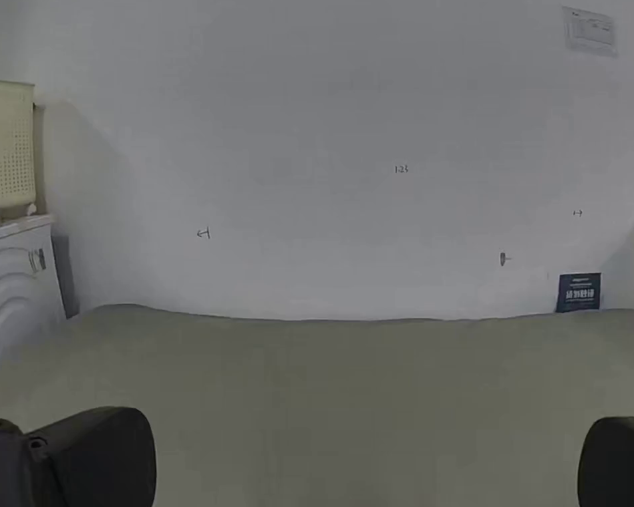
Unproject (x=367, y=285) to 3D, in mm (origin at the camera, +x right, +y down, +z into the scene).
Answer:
(157, 102, 1190)

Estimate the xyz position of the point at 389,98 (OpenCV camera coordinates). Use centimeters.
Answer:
(20.9, -46.4, 105.4)

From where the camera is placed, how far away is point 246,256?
1.221m

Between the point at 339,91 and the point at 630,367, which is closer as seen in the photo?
the point at 630,367

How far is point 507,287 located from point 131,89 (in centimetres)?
144.8

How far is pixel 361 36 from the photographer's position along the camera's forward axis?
1020mm

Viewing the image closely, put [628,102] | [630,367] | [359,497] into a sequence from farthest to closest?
[628,102]
[630,367]
[359,497]

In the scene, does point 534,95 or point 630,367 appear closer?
point 630,367

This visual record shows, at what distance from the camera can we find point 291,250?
1196mm

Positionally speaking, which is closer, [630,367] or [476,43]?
[630,367]

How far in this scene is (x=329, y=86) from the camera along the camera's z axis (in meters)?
1.069

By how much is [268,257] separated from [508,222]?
776 mm

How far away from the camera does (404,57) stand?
3.345 ft

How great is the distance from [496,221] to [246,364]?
849 millimetres

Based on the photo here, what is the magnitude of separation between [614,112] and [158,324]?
1.657m

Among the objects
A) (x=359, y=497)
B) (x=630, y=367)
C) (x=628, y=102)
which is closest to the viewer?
(x=359, y=497)

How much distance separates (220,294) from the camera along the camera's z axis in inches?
49.65

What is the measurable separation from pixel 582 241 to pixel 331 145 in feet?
2.959

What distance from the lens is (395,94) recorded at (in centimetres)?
105.0

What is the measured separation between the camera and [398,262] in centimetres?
116.1

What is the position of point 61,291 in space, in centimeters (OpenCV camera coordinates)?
(-108.2, 16.6, 137.7)

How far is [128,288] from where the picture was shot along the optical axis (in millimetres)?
1315

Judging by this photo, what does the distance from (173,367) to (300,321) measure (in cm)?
43.1
